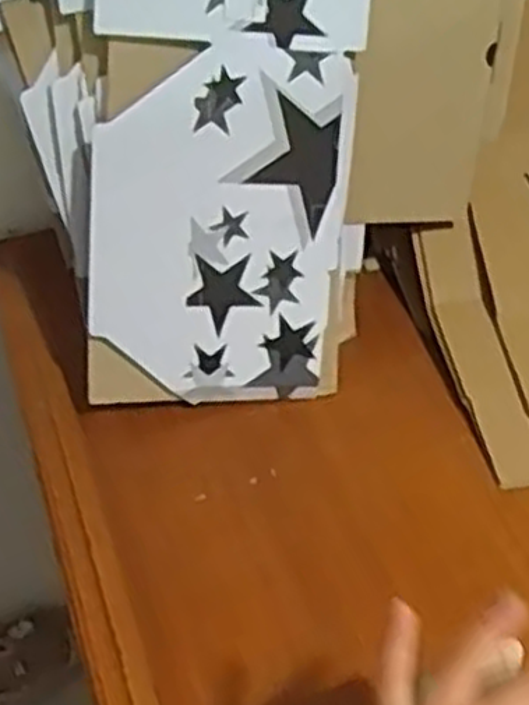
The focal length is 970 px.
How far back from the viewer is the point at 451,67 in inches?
30.05

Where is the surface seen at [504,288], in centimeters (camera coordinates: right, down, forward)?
(20.3, -5.5, 81.8)

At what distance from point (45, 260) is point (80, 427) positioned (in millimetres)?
197

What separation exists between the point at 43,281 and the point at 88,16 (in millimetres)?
262

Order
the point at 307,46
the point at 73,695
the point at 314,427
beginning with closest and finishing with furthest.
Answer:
the point at 307,46, the point at 314,427, the point at 73,695

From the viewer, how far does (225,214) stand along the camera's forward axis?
731 millimetres

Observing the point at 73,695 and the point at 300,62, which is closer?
the point at 300,62

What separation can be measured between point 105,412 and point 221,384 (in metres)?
0.094

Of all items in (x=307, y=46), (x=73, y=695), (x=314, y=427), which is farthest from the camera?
(x=73, y=695)

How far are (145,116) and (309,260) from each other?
0.166 m

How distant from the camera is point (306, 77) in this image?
2.349 ft

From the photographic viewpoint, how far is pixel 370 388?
2.654ft

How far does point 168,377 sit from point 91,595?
0.565 feet

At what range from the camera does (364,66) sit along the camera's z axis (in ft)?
2.383

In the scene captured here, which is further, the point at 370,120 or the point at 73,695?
the point at 73,695

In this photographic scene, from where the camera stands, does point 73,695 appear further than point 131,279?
Yes

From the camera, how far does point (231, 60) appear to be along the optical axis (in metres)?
0.698

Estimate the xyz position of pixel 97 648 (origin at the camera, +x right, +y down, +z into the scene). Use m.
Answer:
(-0.112, 0.198, 0.663)

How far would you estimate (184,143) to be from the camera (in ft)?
2.330

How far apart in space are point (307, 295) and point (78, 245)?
18.2 cm

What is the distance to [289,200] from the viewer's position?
29.12 inches

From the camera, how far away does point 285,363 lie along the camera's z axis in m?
0.775

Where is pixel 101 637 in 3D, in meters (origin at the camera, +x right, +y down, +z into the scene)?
(-0.110, 0.192, 0.666)
